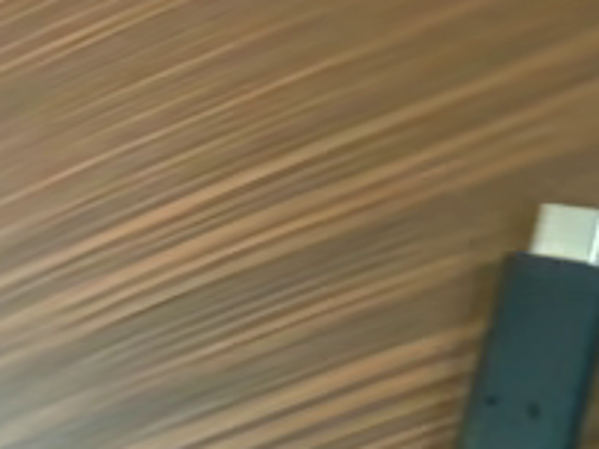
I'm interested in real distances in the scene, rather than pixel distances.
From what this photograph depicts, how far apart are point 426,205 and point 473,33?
21 millimetres

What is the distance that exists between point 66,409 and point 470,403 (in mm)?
47

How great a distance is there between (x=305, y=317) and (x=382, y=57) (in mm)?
32

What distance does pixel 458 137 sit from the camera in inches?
4.31

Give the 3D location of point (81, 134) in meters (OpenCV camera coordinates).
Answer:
(-0.026, -0.011, 0.120)

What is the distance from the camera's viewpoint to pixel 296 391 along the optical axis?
0.106 meters

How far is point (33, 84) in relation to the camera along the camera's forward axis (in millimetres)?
123

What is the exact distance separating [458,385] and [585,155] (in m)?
0.030

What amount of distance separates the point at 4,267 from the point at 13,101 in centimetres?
2.1

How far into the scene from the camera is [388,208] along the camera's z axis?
109mm

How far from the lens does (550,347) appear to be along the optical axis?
0.318 ft

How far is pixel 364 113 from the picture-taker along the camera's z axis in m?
0.113

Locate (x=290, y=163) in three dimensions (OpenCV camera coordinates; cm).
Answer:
(-0.1, -0.7, 11.3)

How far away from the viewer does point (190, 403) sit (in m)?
0.109

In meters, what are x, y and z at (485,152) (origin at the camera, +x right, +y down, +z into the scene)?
(0.021, -0.008, 0.108)

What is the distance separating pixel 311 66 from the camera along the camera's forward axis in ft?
0.380

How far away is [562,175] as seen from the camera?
0.106 m
